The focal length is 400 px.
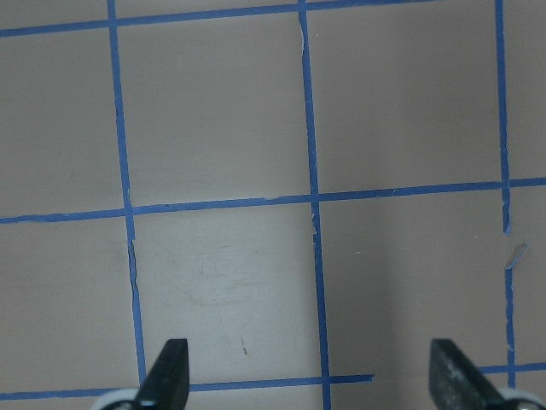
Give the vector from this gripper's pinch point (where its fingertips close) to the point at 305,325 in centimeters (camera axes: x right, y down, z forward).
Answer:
(2.7, 9.9, 35.8)

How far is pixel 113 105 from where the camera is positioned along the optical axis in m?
0.508

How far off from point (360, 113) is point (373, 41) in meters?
0.090

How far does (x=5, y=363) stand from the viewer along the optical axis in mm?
529

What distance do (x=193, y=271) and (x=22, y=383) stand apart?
0.280m

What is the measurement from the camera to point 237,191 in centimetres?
51.0

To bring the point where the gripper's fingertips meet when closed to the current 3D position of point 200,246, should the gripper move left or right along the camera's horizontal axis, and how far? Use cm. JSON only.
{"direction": "left", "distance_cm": 10.9}

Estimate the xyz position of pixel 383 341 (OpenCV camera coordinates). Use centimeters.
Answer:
(14.1, 17.6, 51.6)

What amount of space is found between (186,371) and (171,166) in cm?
39.7

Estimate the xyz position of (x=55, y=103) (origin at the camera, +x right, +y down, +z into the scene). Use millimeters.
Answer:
(-283, -132, 509)

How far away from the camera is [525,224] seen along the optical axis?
503 millimetres

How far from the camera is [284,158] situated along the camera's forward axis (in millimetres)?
506

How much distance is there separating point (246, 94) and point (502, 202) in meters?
0.353

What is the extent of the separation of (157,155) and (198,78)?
0.112 meters

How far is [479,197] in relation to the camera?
50.3cm

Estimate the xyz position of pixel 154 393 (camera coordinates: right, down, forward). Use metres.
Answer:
(-0.034, 0.053, 0.112)

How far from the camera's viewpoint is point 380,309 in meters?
0.514

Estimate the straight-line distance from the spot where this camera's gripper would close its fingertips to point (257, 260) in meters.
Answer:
0.356

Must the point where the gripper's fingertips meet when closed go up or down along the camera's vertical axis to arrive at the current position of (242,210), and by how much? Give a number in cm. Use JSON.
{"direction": "up", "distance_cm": 5.2}

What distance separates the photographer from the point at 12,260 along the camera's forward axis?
1.711 ft

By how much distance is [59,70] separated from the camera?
1.661ft
